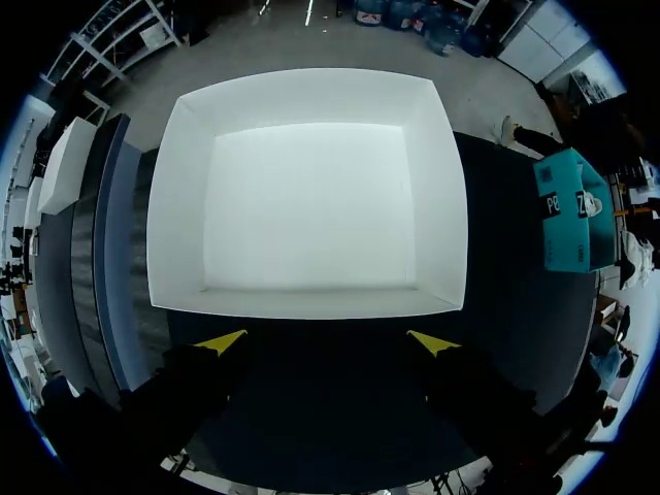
distance between the point at (322, 382) and the point at (279, 321) (mm): 138
camera depth of the white box seen at (443, 206) (mm): 247
the point at (273, 229) camera range (mm): 345
the point at (322, 382) distance from viewpoint (mm): 346
which nearer the point at (279, 321) vs the point at (434, 249): point at (434, 249)
